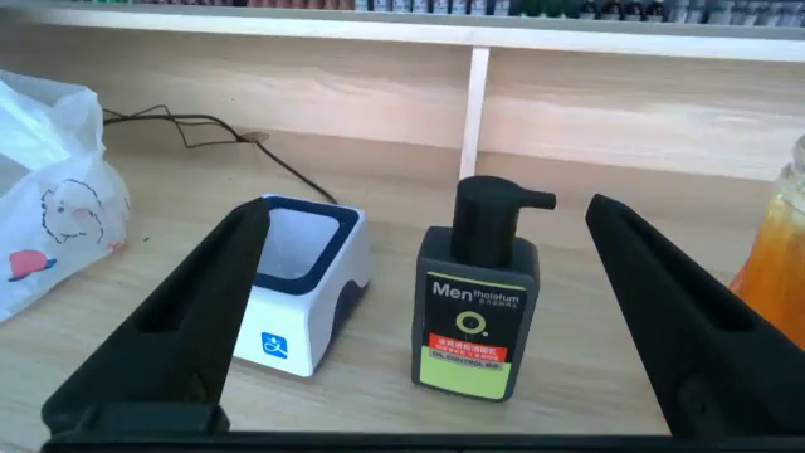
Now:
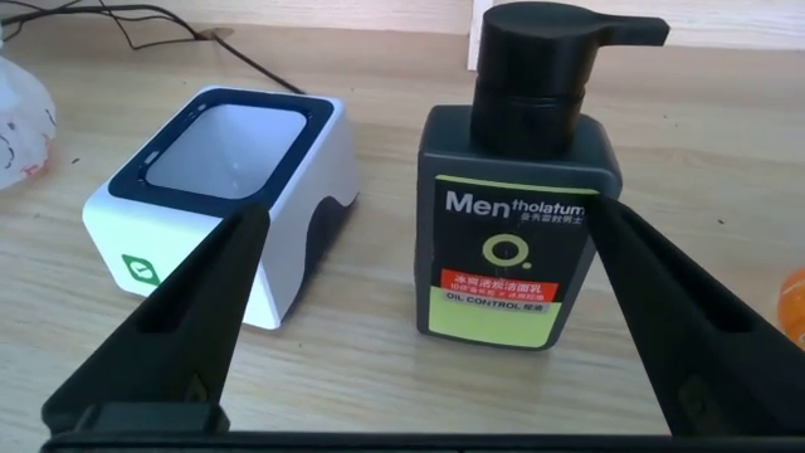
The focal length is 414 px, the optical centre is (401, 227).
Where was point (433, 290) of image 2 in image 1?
[423, 348]
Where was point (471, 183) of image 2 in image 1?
[448, 277]
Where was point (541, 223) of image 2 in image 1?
[492, 306]
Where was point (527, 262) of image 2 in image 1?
[485, 331]
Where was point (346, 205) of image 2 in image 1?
[362, 286]
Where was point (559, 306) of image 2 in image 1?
[509, 366]
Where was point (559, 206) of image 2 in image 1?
[502, 296]
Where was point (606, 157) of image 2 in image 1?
[532, 268]
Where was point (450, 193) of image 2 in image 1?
[436, 283]
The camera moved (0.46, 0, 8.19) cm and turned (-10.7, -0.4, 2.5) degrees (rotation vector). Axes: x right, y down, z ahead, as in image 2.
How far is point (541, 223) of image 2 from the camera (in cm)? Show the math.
Match in image 1: (492, 306)
Lens distortion: small
With the camera's turn undone = (492, 306) rotated by (10.7, 0.4, -2.5) degrees = (495, 224)
Disparity in x = 495 − 541 = -46 px
Pixels from centre = 495 − 401 = 94 px
Depth = (focal length × move right − pixels from centre × move ahead) ÷ disparity = (414 × 0.46 − 94 × 8.19) ÷ (-46) = (190.44 − 769.86) ÷ (-46) = -579.42 ÷ (-46) = 12.6 cm
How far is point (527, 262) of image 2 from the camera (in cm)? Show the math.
Match in image 1: (485, 331)
Lens distortion: small
With the camera's turn undone = (485, 331) rotated by (10.7, 0.4, -2.5) degrees = (488, 248)
Disparity in x = 488 − 527 = -39 px
Pixels from centre = 488 − 401 = 87 px
Depth = (focal length × move right − pixels from centre × move ahead) ÷ disparity = (414 × 0.46 − 87 × 8.19) ÷ (-39) = (190.44 − 712.53) ÷ (-39) = -522.09 ÷ (-39) = 13.4 cm
